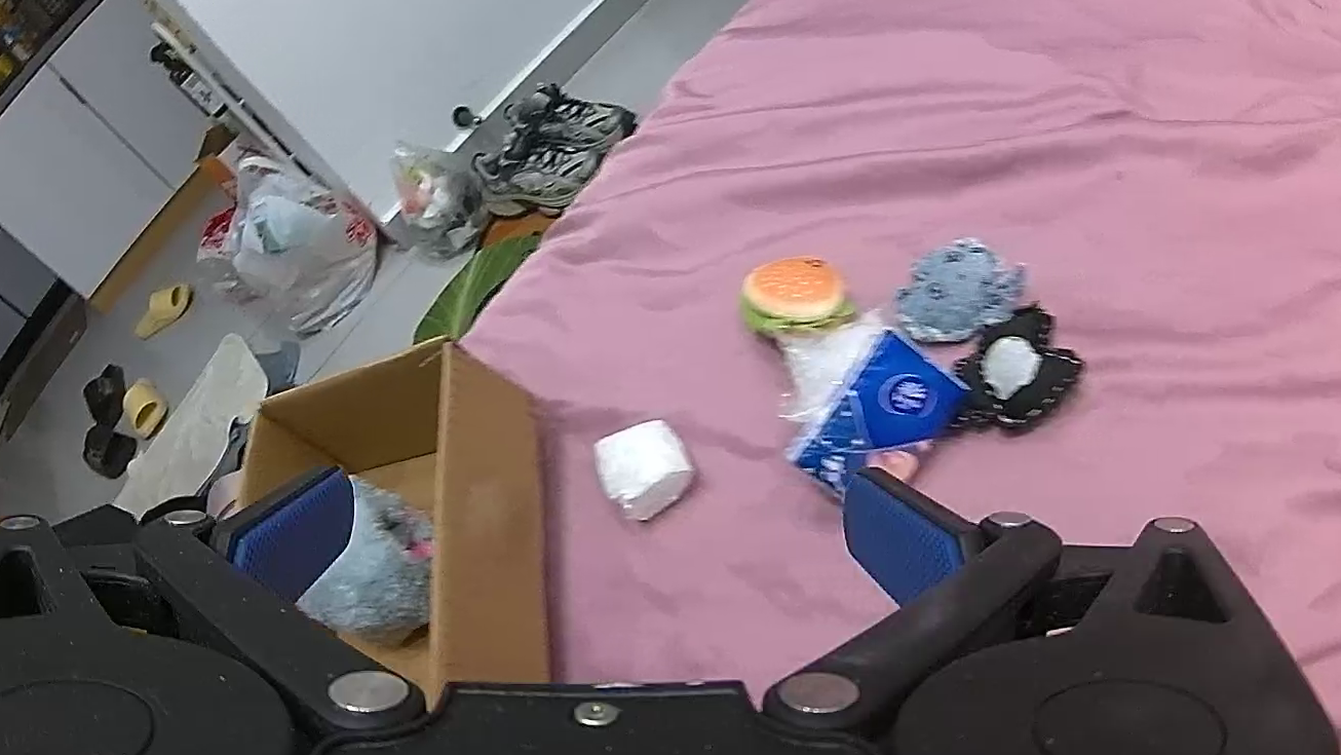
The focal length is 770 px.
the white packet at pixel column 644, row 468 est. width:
0.046 m
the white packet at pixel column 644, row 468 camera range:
0.358 m
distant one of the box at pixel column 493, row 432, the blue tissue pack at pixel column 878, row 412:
the box
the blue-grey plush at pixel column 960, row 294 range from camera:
0.334 m
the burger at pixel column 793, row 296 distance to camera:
0.367 m
